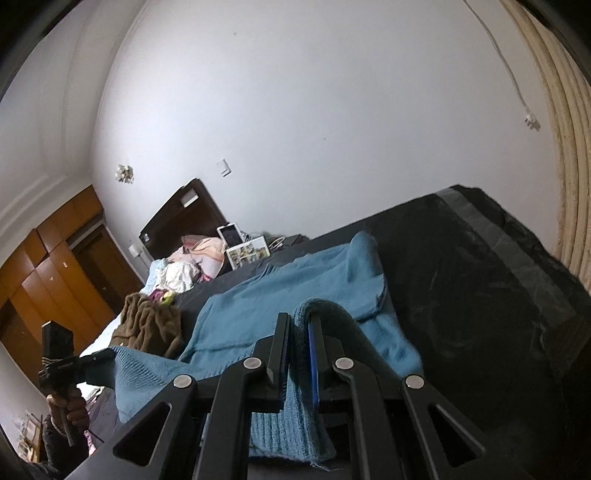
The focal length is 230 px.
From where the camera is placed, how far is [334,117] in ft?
2.60

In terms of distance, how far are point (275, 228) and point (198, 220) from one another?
2.113 feet

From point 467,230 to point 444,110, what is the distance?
0.61 meters

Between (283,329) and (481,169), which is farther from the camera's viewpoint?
(481,169)

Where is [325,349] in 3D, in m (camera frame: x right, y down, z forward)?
(0.011, 0.037, 0.090)

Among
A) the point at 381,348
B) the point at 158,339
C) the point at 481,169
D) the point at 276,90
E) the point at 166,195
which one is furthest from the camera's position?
the point at 166,195

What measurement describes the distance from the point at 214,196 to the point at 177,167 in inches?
15.60

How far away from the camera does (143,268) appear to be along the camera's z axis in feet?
10.05

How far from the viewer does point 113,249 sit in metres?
3.07

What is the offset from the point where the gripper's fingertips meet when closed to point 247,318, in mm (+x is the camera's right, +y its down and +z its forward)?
(-95, 69, 278)

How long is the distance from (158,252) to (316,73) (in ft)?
7.71

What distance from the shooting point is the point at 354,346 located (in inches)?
5.15

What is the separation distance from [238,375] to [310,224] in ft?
3.78

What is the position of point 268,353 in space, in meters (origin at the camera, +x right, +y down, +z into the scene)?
(-0.012, 0.039, 0.090)

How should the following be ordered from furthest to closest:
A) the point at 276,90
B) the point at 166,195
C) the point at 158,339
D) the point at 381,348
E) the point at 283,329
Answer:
the point at 166,195, the point at 276,90, the point at 158,339, the point at 381,348, the point at 283,329

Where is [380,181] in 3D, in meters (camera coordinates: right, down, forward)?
(0.346, -0.337, 0.880)

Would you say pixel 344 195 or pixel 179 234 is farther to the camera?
pixel 179 234

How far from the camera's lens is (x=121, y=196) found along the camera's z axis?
2044 mm

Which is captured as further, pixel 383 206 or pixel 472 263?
pixel 383 206

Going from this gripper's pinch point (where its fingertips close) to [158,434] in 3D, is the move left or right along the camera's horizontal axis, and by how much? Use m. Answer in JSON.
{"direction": "left", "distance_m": 0.046}

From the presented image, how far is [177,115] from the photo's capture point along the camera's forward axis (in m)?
1.09

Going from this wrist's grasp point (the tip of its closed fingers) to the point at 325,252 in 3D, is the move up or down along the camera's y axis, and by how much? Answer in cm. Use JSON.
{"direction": "up", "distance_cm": 5.4}

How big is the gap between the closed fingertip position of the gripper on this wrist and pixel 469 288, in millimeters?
246

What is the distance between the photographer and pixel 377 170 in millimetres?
858

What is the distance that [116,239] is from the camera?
9.888 ft

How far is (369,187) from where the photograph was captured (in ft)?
3.02

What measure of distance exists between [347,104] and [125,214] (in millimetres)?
2831
